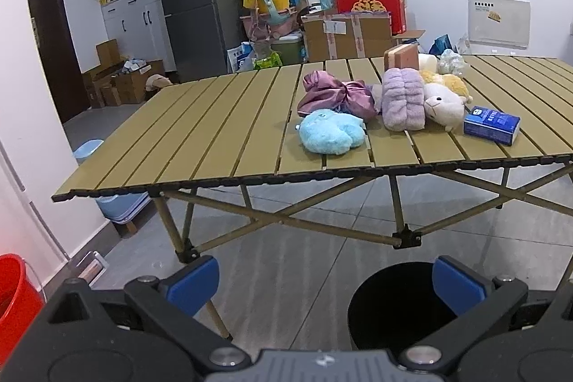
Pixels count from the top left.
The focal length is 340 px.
With the least rotation, the arm should get the lilac plush toy off the edge of the image. Should the camera yaw right or left? left
If only the left half of the picture were blacked out, would the lilac plush toy be mostly blacked out too? no
